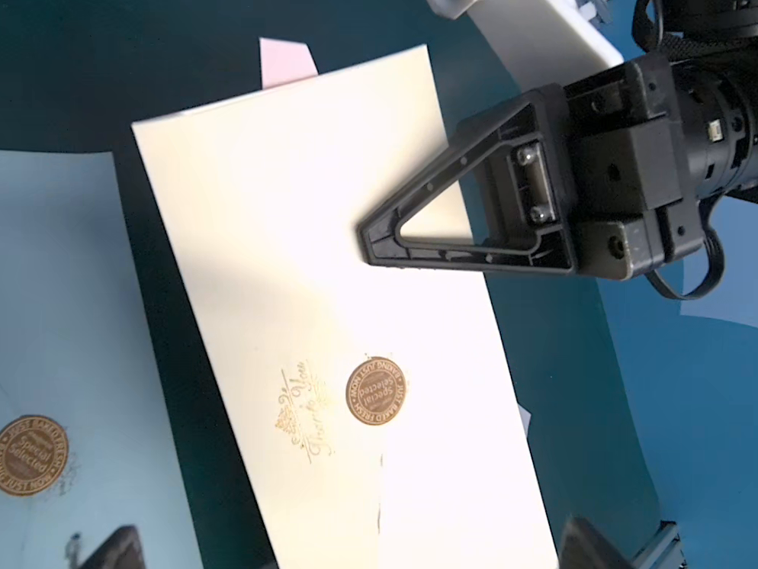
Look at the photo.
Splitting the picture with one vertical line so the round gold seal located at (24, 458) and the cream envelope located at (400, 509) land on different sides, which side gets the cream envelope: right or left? right
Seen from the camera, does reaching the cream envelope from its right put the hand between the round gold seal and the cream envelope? no
